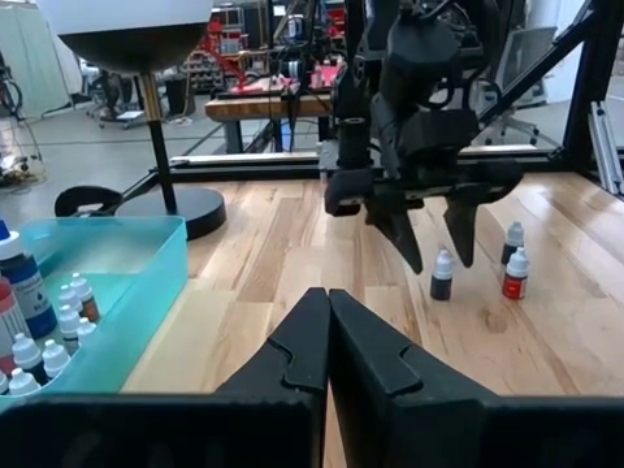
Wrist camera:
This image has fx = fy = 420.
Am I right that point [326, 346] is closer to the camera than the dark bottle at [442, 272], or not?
Yep.

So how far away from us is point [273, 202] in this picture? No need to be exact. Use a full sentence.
Measured from the camera, point [273, 202] is 66 cm away.

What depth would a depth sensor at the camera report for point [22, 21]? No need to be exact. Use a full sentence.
From the viewpoint of this photo, point [22, 21] is 421 cm away.

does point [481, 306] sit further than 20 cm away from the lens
Yep.

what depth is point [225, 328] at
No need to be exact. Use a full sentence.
Point [225, 328] lies at roughly 38 cm from the camera.

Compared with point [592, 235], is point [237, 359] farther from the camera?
Nope.

